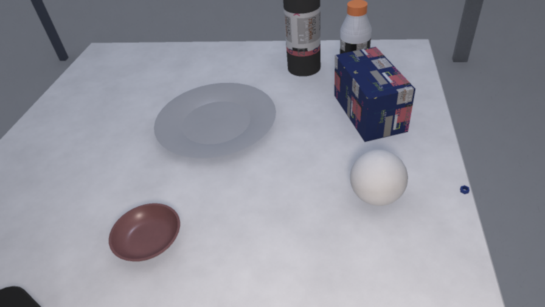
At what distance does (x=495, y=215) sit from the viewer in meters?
1.557

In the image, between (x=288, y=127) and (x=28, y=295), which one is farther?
(x=288, y=127)

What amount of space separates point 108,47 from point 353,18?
534mm

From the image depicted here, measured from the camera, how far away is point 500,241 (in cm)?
147.2

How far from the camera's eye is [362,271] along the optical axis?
43.8cm

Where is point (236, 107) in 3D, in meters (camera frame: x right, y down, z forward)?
(-0.058, -0.075, 0.671)

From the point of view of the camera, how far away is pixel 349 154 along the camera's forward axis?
22.55 inches

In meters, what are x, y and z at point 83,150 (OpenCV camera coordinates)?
(-0.287, -0.004, 0.628)

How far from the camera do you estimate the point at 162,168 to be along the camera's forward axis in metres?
0.584

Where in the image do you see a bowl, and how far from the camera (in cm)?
(144, 232), 49.7 cm

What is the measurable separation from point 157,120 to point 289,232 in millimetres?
293

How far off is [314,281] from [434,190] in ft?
0.640

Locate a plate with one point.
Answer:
(215, 120)

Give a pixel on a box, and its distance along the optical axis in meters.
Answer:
[373, 94], 0.544 meters

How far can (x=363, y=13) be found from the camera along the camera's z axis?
2.034 feet

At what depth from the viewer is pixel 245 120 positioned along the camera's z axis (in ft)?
2.111

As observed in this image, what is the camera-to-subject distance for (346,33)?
63.8 centimetres

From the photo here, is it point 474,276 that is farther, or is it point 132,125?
point 132,125

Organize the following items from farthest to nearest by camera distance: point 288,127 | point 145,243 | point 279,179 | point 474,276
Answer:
point 288,127 > point 279,179 > point 145,243 > point 474,276

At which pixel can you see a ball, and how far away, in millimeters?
[379, 177], 458 millimeters

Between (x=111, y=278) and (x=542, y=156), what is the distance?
1.864 meters
